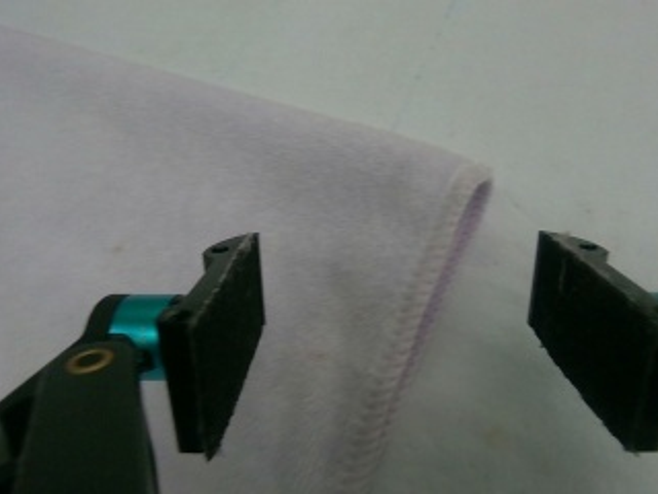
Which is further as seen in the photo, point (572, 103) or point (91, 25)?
point (91, 25)

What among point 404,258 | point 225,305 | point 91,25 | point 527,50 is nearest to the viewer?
point 225,305

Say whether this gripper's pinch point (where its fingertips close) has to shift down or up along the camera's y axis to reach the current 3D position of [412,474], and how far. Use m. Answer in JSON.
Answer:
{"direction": "down", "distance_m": 0.045}

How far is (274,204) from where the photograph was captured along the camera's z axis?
0.460ft

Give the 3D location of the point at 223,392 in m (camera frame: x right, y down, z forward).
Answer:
(-0.017, 0.024, 0.074)

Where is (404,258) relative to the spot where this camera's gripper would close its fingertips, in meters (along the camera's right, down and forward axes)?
(0.006, -0.003, 0.011)

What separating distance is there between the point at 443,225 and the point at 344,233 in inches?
1.12

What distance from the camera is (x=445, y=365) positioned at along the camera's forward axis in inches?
4.32

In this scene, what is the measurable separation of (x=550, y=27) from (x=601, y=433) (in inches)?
5.17

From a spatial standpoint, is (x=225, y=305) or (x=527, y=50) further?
(x=527, y=50)

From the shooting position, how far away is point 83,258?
5.73 inches

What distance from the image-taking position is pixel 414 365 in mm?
111

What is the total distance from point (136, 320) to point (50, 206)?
10.8cm

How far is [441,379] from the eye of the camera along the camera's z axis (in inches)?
4.27

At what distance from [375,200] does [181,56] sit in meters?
0.11

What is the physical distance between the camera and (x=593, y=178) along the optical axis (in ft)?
0.41

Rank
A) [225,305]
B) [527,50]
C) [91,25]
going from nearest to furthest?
[225,305]
[527,50]
[91,25]

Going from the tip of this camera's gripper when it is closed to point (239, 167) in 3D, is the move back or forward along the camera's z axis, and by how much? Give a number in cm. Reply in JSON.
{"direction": "forward", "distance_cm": 3.8}

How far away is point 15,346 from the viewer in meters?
0.14

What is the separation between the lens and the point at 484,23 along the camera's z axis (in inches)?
6.22

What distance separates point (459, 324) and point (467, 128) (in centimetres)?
6.4

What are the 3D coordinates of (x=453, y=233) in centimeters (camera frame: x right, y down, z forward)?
(3.4, -0.4, 12.1)

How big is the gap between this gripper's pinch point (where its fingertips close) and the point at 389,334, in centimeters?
1.7

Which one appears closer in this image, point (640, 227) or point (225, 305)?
point (225, 305)

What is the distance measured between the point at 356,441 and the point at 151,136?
0.411 feet

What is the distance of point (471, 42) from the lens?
155 millimetres

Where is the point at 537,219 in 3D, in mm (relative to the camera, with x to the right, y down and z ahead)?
(58, -8, 122)
